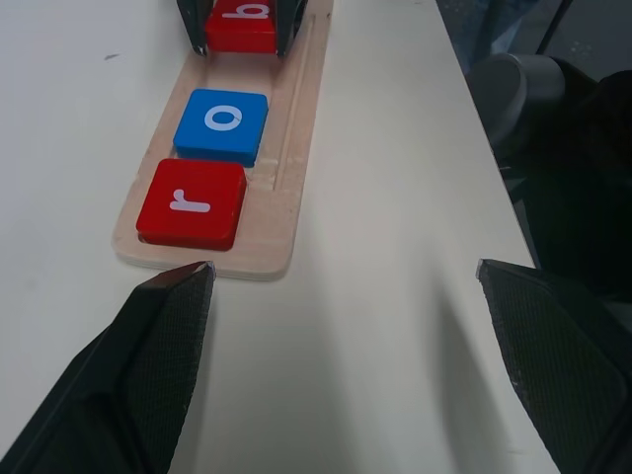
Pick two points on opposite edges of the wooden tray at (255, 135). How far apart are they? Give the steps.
Physical span ≈ 6.2 cm
Edges: (160, 119), (309, 145)
Span in pixels = √((309 − 160)² + (145 − 119)²) = 151 px
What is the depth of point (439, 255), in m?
0.137
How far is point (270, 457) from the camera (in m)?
0.104
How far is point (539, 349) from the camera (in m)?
0.077
